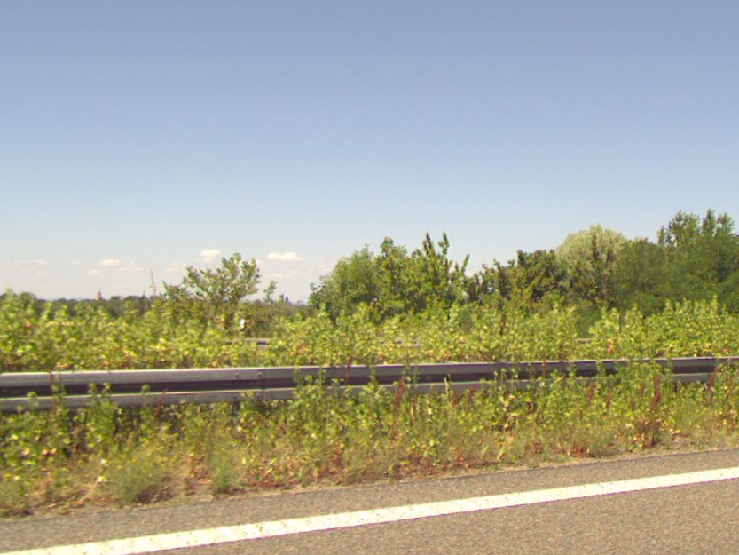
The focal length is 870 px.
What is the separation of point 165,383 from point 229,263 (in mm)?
29111

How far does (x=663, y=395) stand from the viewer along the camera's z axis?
9.86 meters

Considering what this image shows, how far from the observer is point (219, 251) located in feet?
121

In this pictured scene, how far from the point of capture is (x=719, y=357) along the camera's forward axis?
421 inches

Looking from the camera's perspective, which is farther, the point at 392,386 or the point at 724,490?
the point at 392,386

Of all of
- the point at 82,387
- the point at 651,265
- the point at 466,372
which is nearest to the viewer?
the point at 82,387

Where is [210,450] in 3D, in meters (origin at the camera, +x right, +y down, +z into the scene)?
(-1.22, 1.28, 6.75)

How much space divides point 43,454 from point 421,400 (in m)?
3.68

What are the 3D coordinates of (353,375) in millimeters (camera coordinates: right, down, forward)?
(-147, 929, 8614)

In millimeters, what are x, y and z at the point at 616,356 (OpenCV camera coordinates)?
(2906, 890, 10165)

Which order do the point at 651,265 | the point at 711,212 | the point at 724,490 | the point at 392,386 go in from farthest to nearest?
the point at 711,212
the point at 651,265
the point at 392,386
the point at 724,490

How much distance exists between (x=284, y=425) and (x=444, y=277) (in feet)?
101

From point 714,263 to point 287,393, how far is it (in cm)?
4227

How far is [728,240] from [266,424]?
4416 cm

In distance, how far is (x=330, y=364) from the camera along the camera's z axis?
8441mm

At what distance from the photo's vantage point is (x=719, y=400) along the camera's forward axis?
977 cm

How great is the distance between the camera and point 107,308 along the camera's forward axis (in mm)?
7939

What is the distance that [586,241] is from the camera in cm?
4241

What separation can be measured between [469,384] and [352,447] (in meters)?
1.92

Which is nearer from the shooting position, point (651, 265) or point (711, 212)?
point (651, 265)

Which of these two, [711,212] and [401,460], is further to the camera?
[711,212]

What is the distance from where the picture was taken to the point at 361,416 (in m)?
8.08

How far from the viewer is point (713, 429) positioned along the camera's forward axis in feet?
30.6
